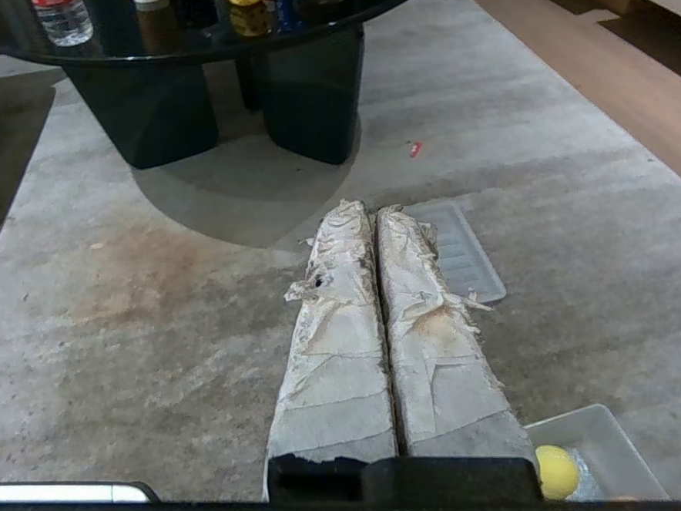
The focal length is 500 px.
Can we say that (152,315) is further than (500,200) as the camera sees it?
No

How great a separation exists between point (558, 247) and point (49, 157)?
50.34 inches

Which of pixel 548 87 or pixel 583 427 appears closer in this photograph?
pixel 583 427

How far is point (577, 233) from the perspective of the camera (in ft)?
3.297

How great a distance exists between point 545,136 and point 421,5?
0.934m

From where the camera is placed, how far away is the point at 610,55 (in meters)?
1.528

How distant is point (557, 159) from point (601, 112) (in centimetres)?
26.1

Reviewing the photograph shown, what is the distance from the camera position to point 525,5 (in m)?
1.842

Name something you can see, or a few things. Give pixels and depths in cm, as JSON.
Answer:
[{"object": "box", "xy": [611, 442], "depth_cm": 69.7}, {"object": "ball", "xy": [556, 472], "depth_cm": 63.5}]

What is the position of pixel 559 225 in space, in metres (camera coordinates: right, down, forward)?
(0.447, -0.061, 1.021)

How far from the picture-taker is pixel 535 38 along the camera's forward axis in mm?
1643

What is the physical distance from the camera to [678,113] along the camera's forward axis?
4.250 feet

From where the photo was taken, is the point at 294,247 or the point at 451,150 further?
the point at 451,150

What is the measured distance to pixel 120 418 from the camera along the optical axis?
779 mm

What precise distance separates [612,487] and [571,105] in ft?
3.331

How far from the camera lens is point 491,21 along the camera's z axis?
1744 millimetres

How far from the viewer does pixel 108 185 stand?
1.207 m

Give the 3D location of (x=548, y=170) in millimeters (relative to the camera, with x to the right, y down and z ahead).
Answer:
(476, -195, 1149)
